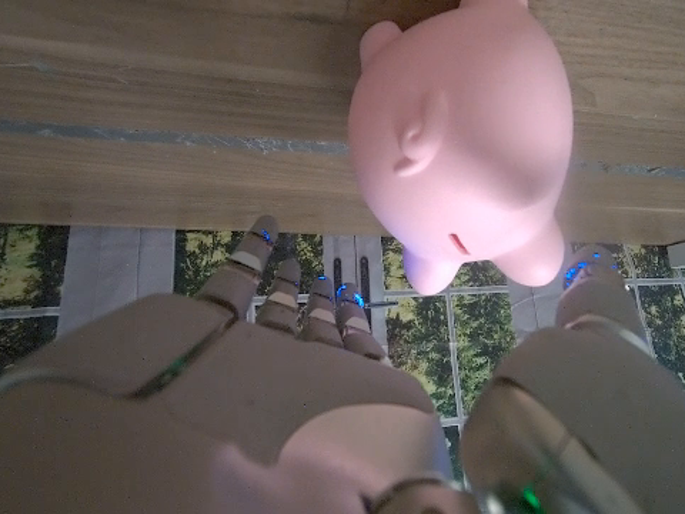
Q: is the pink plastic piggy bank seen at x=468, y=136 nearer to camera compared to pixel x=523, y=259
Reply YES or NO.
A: YES.
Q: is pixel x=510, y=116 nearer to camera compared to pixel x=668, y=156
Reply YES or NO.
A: YES.
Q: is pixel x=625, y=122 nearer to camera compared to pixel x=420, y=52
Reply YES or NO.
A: NO.
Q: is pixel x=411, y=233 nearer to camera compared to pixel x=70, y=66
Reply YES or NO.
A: YES.
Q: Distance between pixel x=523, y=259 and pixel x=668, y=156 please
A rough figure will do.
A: About 27 cm, straight-line.
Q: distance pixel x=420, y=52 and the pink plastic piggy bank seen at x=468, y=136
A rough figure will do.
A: About 4 cm.
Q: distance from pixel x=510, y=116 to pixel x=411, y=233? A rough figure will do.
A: Close to 6 cm.
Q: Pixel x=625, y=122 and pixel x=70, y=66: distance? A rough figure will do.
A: Approximately 40 cm.
